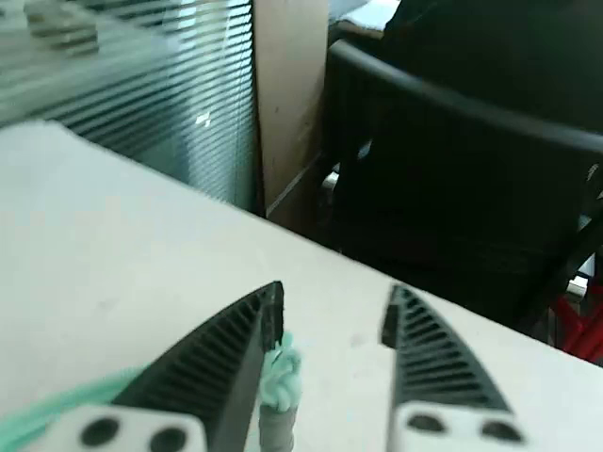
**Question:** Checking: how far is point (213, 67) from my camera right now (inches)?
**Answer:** About 40.1in.

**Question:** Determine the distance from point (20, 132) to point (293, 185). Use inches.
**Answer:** About 34.6in.

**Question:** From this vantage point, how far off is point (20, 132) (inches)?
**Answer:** About 26.4in.

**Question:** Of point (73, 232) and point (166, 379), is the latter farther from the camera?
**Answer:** No.

